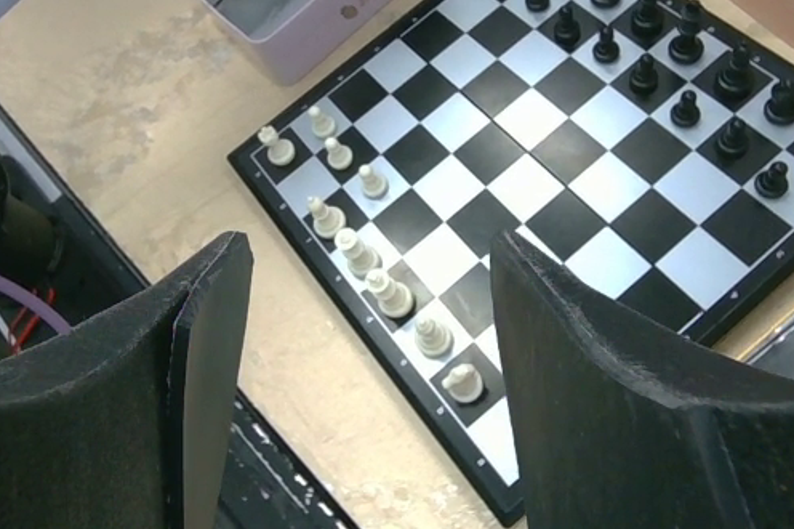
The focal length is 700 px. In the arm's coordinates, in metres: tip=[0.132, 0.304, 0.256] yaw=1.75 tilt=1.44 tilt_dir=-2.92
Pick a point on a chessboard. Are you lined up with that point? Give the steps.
Chessboard: pixel (559, 111)
Where the gripper would land, going straight down: (507, 435)
Error right in the image ≈ 0.048 m
Error up in the image ≈ 0.178 m
Image right, in the arm's axes = (cos(yaw), sin(yaw)) = (cos(1.75), sin(1.75)) = (-0.178, 0.984)
Image up, in the arm's axes = (-sin(yaw), cos(yaw)) = (-0.984, -0.178)
Move = error right × image right + error up × image up = 0.048 × (-0.178, 0.984) + 0.178 × (-0.984, -0.178) = (-0.184, 0.016) m
Goal = tip + move = (0.132, 0.304) + (-0.184, 0.016) = (-0.052, 0.320) m
Distance to move = √((-0.184)² + 0.016²) = 0.185 m
Lined up (within 0.02 m)? 0.185 ≥ 0.02, so no
